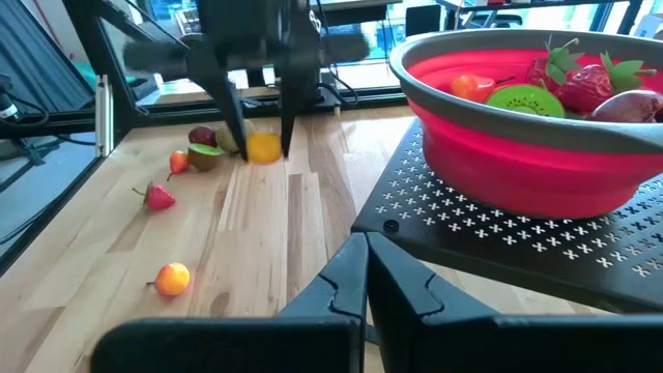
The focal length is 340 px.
How far into the scene is the spot at pixel x=419, y=97, counting from the camera?
18.6cm.
How far does the fruit located at x=263, y=148 lie from the point of view of this shot?
27.8cm.
Depth to the spot at pixel x=272, y=187, please.
48.7cm.
Do you think the spot at pixel x=145, y=308 or the spot at pixel x=513, y=237 is closer to the camera?
The spot at pixel x=513, y=237.
What's the depth to the spot at pixel x=466, y=91?
26.7cm.
delta depth the spot at pixel x=250, y=225 vs the spot at pixel x=300, y=74?
16.0cm.
